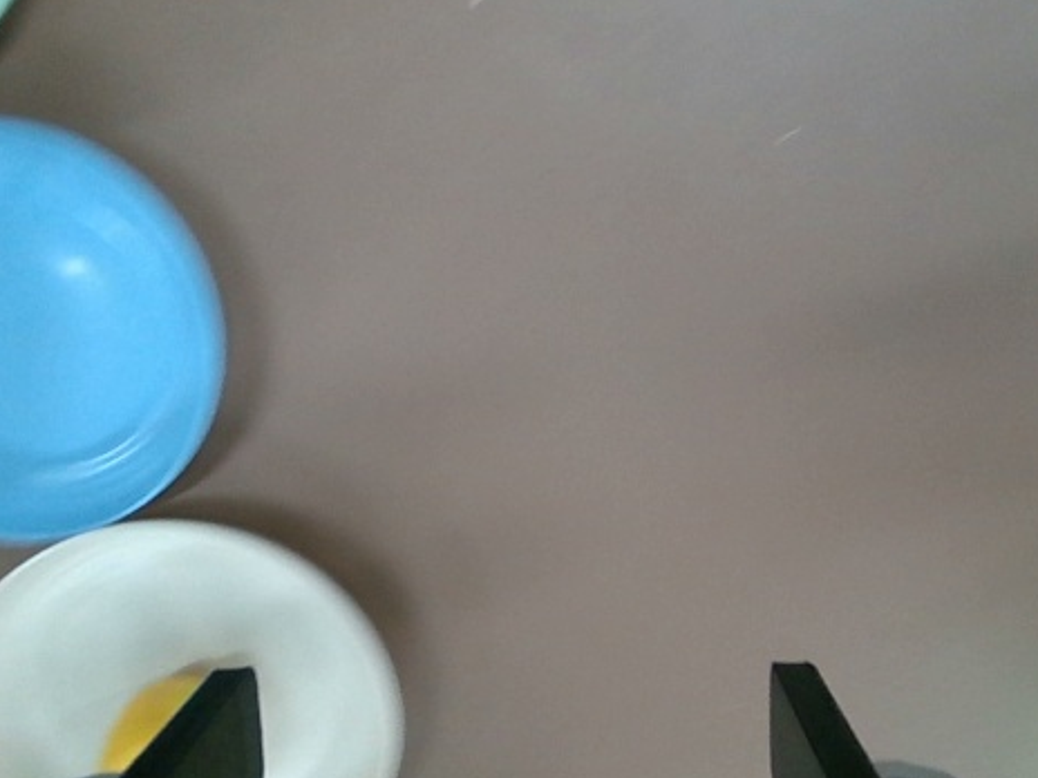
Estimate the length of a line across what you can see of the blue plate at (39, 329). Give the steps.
Physical size: about 19.4 cm
Edge pixels: (38, 124), (38, 539)
Apparent size = 539 - 124 = 415 px
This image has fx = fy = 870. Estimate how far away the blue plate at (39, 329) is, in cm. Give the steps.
Depth = focal length * physical size / apparent size = 870 * 19.4 / 415 = 40.7 cm
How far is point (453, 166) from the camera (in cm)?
41.4
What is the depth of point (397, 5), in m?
0.40
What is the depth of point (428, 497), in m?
0.45
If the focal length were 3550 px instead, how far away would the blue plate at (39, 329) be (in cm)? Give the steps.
Depth = focal length * physical size / apparent size = 3550 * 19.4 / 415 = 166.0 cm
